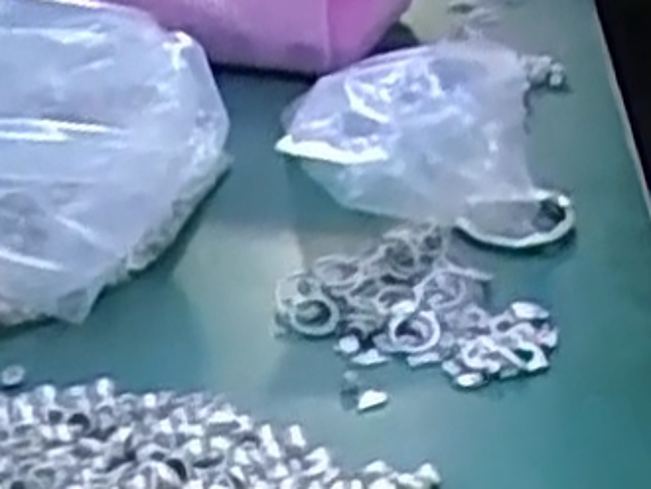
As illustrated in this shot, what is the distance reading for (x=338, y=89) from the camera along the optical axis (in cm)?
62.9

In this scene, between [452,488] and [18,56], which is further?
[18,56]

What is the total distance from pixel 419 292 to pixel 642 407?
0.377ft

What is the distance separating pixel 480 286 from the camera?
58.1 cm

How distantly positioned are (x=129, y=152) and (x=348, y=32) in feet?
0.892

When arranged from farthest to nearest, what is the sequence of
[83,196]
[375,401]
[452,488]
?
[83,196] → [375,401] → [452,488]

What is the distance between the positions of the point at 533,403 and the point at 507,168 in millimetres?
172

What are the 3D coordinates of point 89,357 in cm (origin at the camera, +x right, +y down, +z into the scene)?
(-9.3, 4.5, 53.3)

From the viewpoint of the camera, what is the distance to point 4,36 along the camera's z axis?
64.7cm

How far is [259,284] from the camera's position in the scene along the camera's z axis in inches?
23.62

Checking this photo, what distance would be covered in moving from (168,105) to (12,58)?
98 millimetres

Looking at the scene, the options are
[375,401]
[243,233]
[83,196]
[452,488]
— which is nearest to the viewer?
[452,488]

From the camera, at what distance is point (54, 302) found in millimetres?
555

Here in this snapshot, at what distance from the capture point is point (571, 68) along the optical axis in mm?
827

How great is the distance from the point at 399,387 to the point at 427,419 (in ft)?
0.084

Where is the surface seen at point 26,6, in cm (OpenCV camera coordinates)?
(-14.0, -11.1, 65.0)

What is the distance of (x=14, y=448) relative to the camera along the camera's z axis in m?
0.433

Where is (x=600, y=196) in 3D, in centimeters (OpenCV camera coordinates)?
(13.9, -2.4, 67.2)

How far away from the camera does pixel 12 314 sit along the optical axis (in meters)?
0.558

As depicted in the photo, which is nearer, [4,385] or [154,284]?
[4,385]

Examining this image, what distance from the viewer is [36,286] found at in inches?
21.64

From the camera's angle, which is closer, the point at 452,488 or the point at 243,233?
the point at 452,488

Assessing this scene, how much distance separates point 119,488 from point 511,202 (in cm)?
29.3
